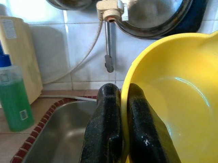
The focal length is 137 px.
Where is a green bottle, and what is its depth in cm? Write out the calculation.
Pixel: (13, 102)
Edge pixels: (2, 53), (22, 130)
Size in pixels = sqrt((22 - 2)^2 + (130 - 53)^2) = 80 px
Actual size: about 20.4 cm
Depth = focal length * actual size / size in pixels = 137 * 20.4 / 80 = 34.9 cm
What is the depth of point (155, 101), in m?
0.14
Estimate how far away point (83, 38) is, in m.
0.53
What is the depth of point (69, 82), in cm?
60.0
